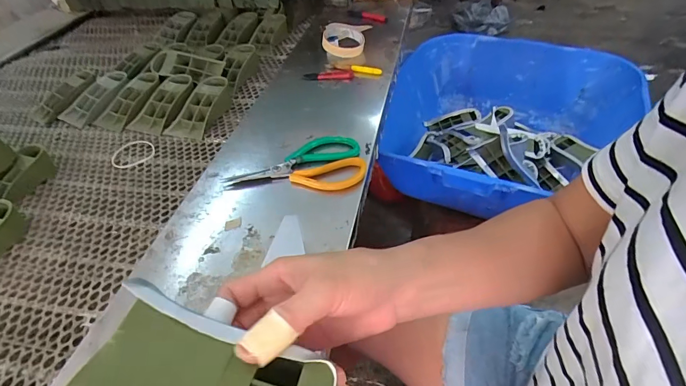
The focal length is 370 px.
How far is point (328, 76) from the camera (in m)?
0.705
